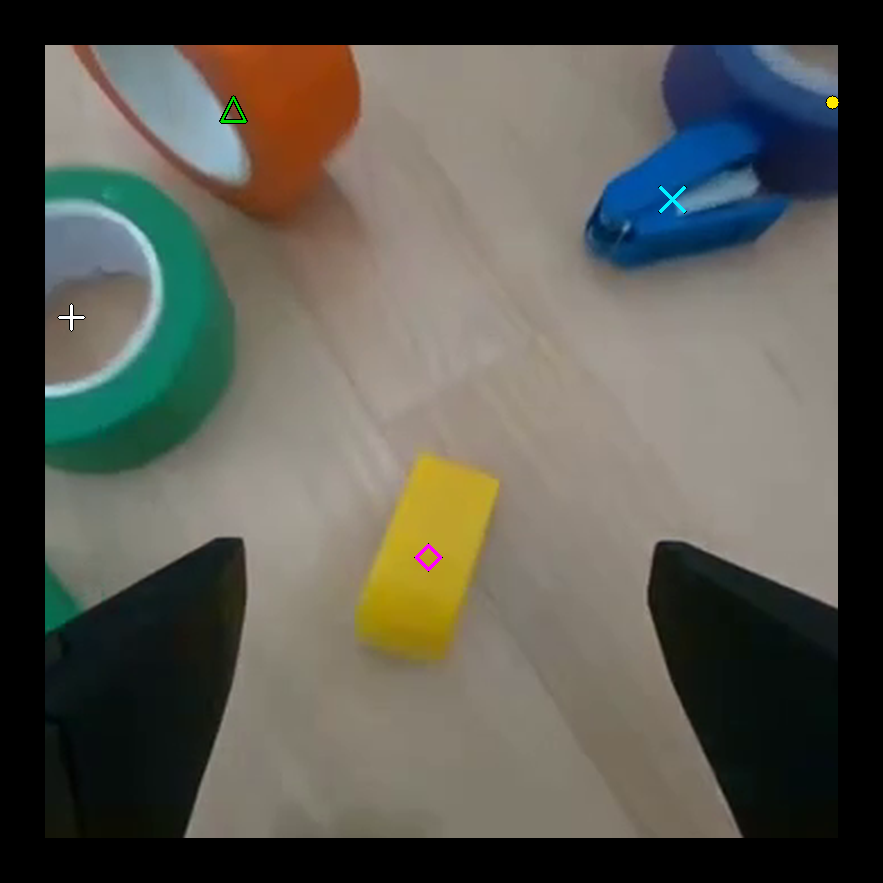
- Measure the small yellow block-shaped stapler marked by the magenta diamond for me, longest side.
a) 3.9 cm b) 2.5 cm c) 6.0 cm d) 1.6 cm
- a
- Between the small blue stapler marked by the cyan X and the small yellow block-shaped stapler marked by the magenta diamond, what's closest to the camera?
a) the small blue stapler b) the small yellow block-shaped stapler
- b
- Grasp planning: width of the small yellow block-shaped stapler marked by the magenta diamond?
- 1.8 cm
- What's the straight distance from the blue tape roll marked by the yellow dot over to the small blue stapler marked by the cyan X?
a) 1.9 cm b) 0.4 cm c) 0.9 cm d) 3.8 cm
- d
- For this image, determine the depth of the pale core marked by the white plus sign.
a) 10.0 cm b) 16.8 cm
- b
